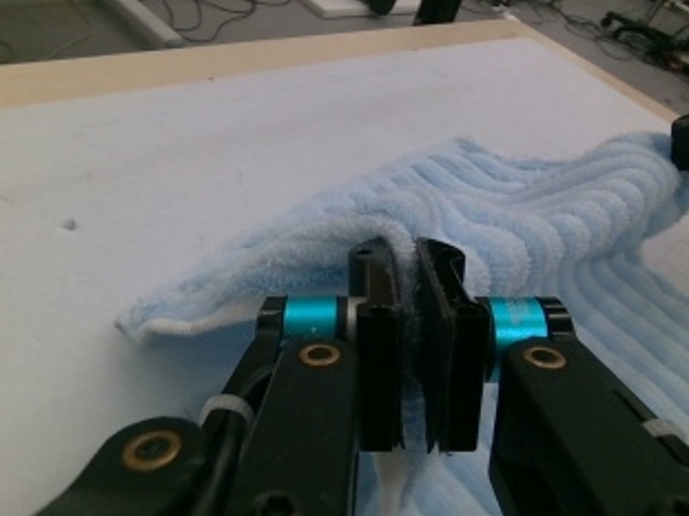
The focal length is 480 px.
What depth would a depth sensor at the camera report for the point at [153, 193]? 0.232 metres
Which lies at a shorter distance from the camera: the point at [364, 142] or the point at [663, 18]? the point at [364, 142]
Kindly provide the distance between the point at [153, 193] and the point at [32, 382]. 0.102 metres
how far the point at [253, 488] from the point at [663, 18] 4.224 metres
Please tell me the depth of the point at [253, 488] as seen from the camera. 0.048 metres
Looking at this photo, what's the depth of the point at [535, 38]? 0.547 metres
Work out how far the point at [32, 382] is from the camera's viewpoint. 0.160 metres
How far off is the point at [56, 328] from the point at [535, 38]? 0.567 metres
